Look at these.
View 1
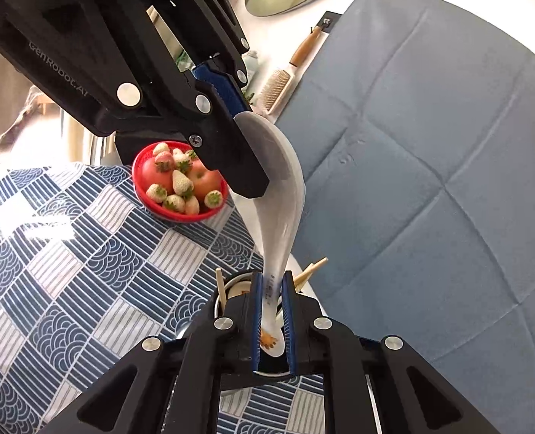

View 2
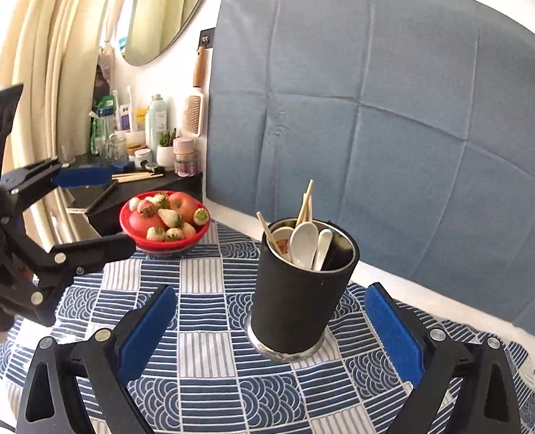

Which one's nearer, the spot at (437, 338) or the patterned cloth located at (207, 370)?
the spot at (437, 338)
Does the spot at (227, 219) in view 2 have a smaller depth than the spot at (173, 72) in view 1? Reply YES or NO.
NO
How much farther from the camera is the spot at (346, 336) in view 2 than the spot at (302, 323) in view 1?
0.232m
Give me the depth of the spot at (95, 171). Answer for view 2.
0.169m
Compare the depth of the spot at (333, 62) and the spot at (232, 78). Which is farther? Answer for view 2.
the spot at (232, 78)
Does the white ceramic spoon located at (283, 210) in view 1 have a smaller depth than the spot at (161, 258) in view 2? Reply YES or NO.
YES
